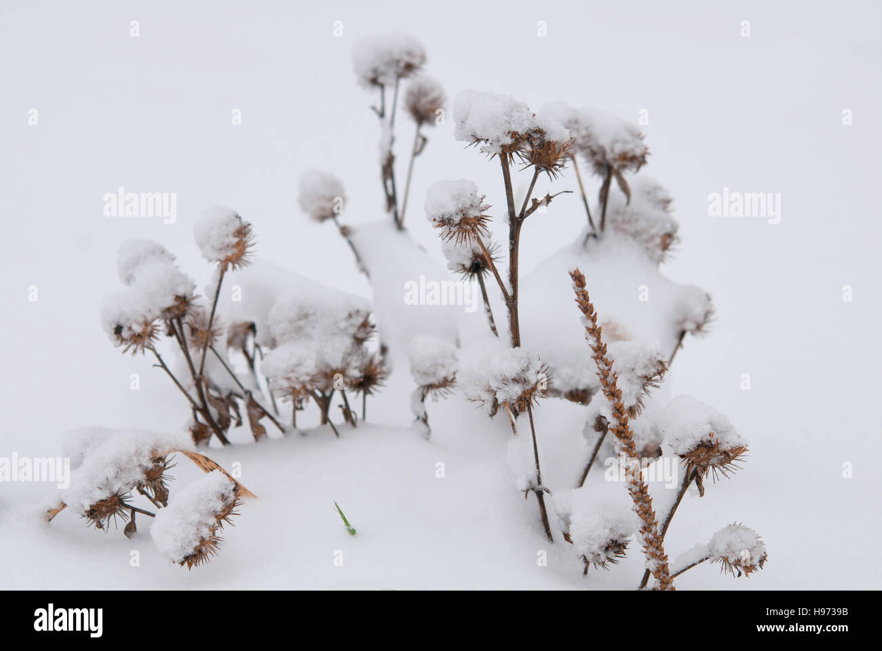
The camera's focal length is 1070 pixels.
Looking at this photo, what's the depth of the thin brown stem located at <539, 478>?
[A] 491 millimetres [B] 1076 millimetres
[A]

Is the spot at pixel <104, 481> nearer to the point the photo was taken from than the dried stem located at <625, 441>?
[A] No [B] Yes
[A]

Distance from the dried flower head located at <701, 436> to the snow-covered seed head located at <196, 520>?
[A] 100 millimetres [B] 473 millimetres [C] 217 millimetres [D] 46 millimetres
[C]

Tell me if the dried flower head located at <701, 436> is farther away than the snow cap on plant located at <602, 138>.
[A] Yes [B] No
[B]

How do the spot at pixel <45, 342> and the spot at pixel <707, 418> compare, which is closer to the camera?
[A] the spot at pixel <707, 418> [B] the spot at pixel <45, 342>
[A]

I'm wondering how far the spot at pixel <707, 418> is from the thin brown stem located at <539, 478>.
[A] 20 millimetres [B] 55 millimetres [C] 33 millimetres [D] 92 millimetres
[D]

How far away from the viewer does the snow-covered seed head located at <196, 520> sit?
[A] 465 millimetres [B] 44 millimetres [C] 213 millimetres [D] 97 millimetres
[A]

